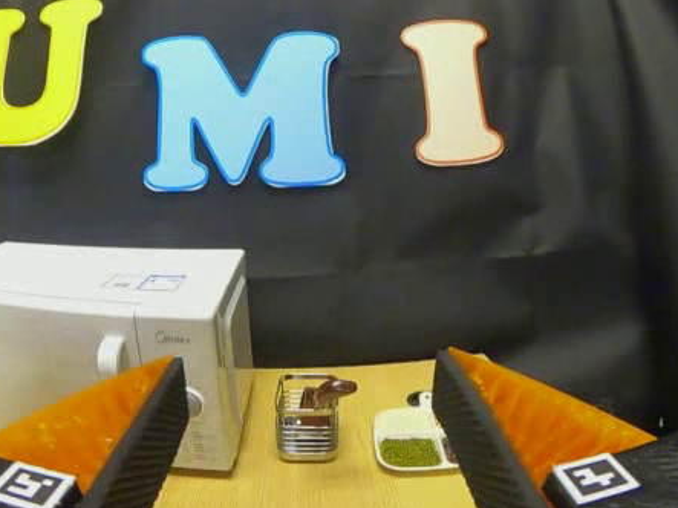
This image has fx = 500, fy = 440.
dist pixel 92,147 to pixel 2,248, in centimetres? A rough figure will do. roughly 26 cm
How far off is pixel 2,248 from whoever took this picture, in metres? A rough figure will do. roughly 0.68 m
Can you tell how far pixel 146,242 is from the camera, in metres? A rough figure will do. roughly 0.80 m
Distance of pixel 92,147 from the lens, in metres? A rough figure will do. roughly 0.76 m
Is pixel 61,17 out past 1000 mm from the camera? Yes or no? no
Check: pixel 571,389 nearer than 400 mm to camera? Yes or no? no
